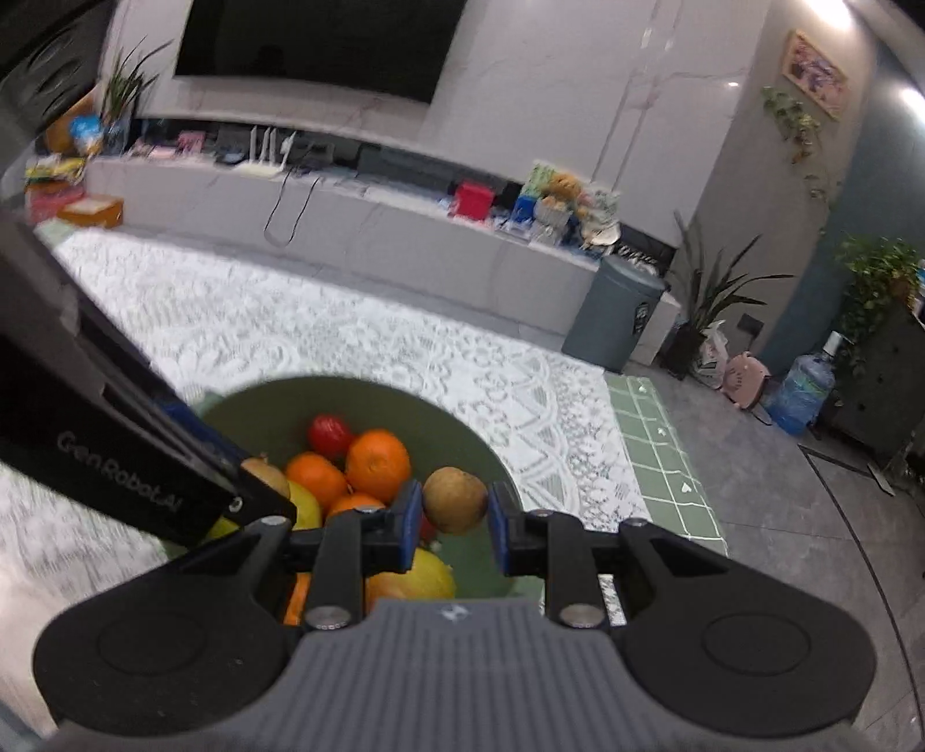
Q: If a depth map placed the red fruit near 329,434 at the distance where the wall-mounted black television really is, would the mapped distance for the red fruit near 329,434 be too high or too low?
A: Too high
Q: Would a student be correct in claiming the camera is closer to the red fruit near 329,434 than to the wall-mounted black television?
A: Yes
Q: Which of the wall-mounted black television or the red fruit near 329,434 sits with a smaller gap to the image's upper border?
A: The wall-mounted black television
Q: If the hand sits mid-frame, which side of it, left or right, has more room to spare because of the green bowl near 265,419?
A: Right
